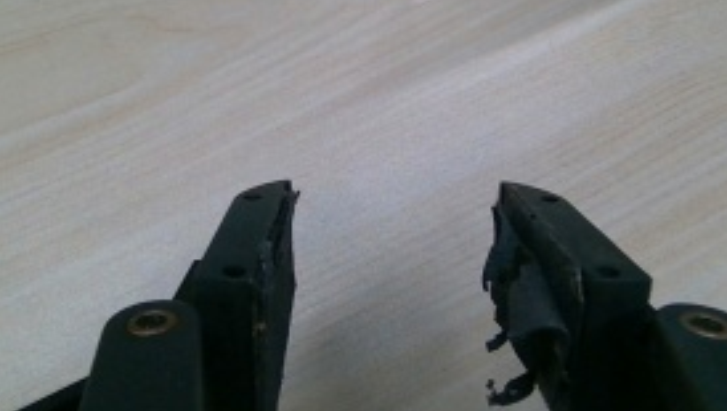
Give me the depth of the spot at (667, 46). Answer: 16 centimetres
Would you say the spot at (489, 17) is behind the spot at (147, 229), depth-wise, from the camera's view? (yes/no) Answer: yes
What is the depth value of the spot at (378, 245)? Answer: 14 centimetres
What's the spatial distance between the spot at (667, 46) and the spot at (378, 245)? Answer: 10 centimetres
